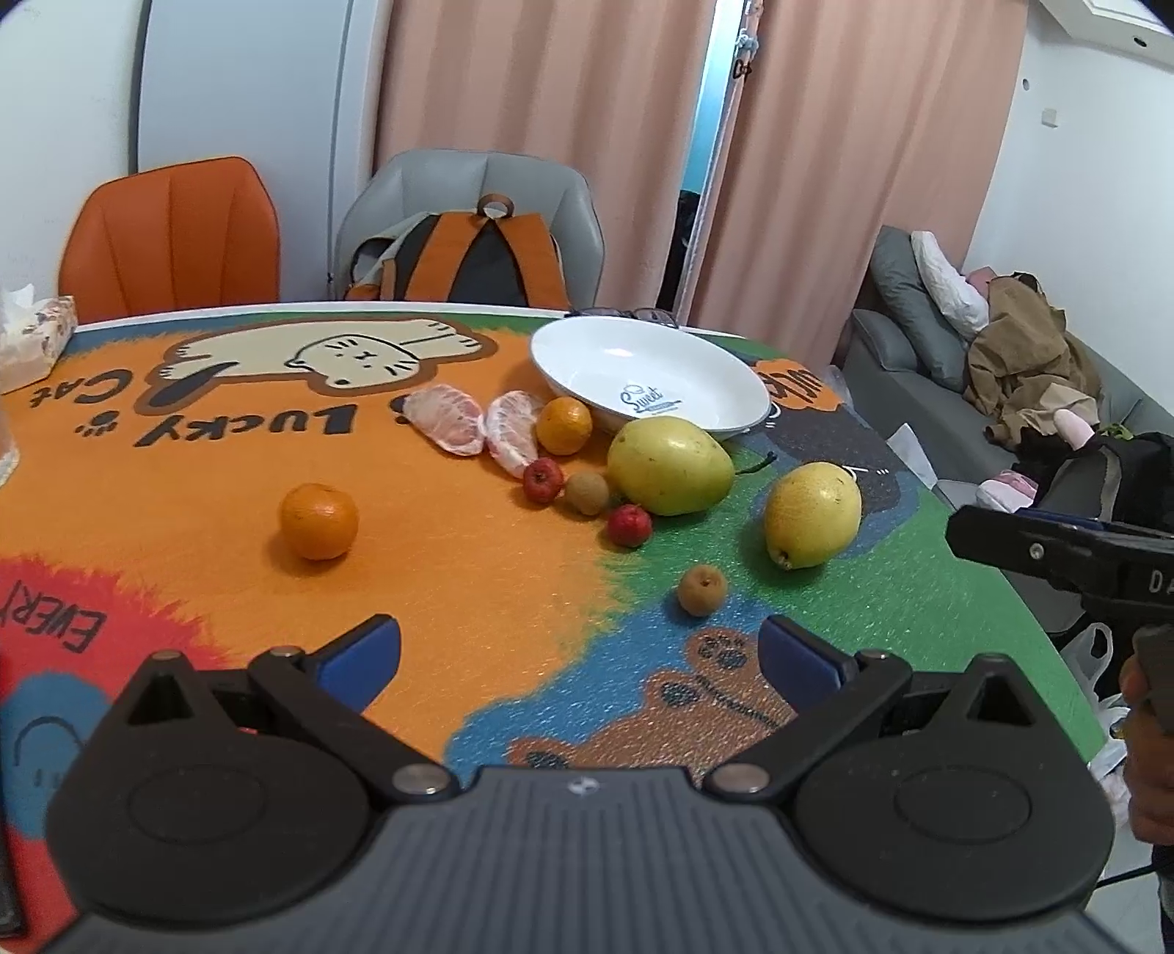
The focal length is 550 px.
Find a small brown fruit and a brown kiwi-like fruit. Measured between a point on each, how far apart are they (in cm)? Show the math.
Small brown fruit: at (703, 590), depth ≈ 27.3 cm
Brown kiwi-like fruit: at (588, 491), depth ≈ 32.6 cm
Gap in the image plane ≈ 7.7 cm
Depth gap = 32.6 − 27.3 = 5.3 cm
Total distance = √(gap in the image plane² + depth gap²) = √(7.7² + 5.3²) = 9.3 cm
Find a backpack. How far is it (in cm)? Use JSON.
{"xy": [478, 256], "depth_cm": 80.1}
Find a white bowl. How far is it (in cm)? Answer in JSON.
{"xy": [650, 370], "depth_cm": 50.4}
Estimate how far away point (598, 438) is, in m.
0.404
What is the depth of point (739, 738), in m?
0.229
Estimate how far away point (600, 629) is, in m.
0.269
